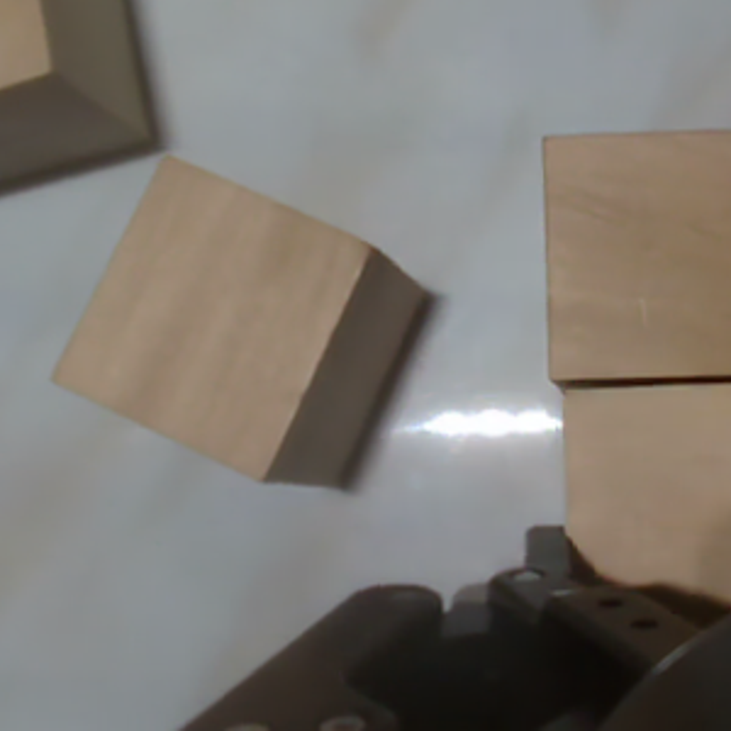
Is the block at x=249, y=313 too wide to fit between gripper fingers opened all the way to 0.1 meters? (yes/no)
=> No
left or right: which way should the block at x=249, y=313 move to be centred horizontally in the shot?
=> right
